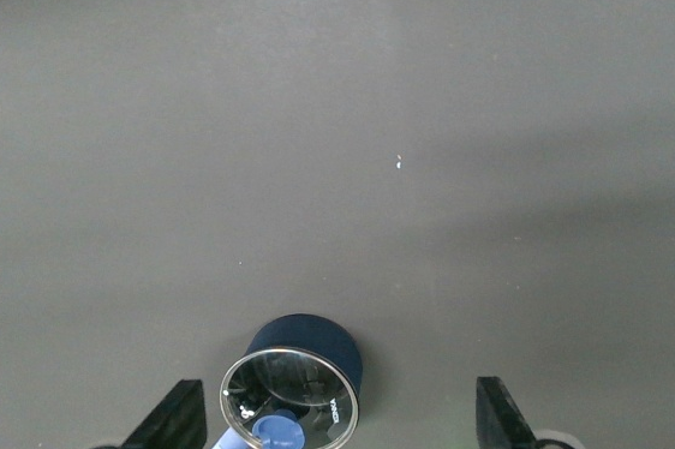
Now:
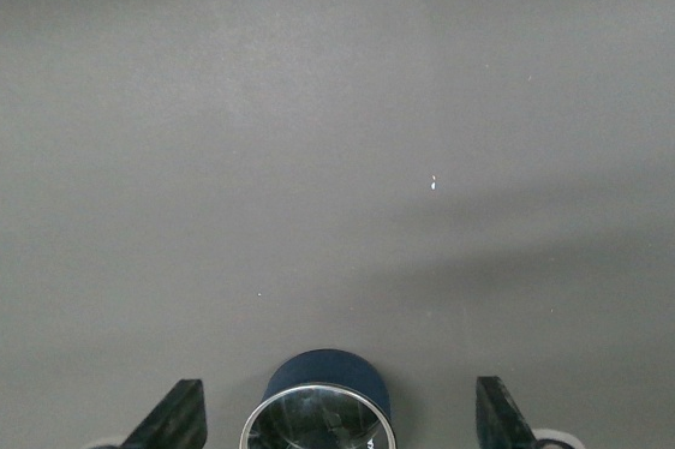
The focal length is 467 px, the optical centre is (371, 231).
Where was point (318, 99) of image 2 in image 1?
[285, 80]
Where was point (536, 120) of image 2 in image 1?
[502, 100]
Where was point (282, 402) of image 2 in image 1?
[257, 361]
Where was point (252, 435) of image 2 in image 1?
[237, 389]
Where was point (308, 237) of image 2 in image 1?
[282, 211]
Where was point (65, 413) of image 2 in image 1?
[83, 358]
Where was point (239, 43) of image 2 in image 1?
[208, 26]
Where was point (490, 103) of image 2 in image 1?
[454, 83]
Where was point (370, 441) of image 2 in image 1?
[333, 400]
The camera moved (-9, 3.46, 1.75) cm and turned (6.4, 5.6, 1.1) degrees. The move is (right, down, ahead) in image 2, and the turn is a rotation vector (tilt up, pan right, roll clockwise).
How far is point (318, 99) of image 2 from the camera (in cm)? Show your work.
In image 1: (285, 80)
Lens distortion: small
Without the rotation = (285, 80) rotated by (-6.4, -5.6, -1.1) degrees = (238, 135)
Parallax in x = 238 - 318 = -80 px
Pixels from centre = 238 - 371 = -133 px
Depth = (focal length * move right - pixels from centre * move ahead) / parallax = (467 * (-9) - (-133) * 1.75) / (-80) = (-4203 - (-232.75)) / (-80) = -3970.25 / (-80) = 49.6 cm
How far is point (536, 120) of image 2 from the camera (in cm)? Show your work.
In image 1: (502, 100)
Lens distortion: small
Without the rotation = (502, 100) rotated by (-6.4, -5.6, -1.1) degrees = (449, 155)
Parallax in x = 449 - 536 = -87 px
Pixels from centre = 449 - 371 = 78 px
Depth = (focal length * move right - pixels from centre * move ahead) / parallax = (467 * (-9) - 78 * 1.75) / (-87) = (-4203 - 136.5) / (-87) = -4339.5 / (-87) = 49.9 cm
